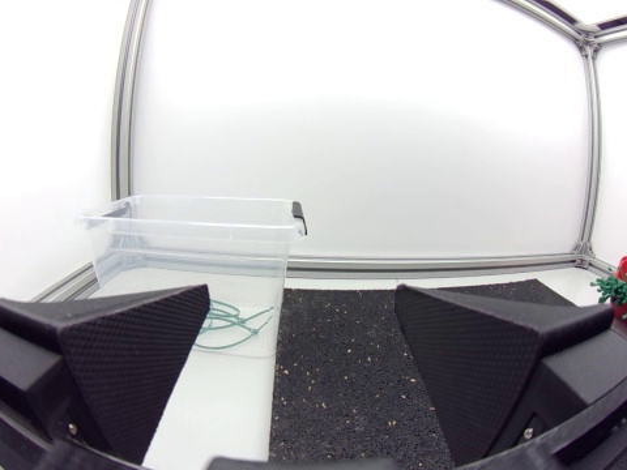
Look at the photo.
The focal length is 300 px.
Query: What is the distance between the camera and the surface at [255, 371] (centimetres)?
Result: The z-distance from the camera to the surface at [255, 371] is 31.6 centimetres.
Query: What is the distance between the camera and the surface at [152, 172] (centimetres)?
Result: The z-distance from the camera to the surface at [152, 172] is 58.0 centimetres.
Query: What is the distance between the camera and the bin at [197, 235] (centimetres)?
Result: The z-distance from the camera to the bin at [197, 235] is 27.9 centimetres.
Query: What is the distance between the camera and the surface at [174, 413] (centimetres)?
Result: The z-distance from the camera to the surface at [174, 413] is 23.2 centimetres.
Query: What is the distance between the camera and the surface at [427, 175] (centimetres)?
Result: The z-distance from the camera to the surface at [427, 175] is 62.5 centimetres.
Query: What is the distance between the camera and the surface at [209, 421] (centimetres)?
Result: The z-distance from the camera to the surface at [209, 421] is 23.3 centimetres.
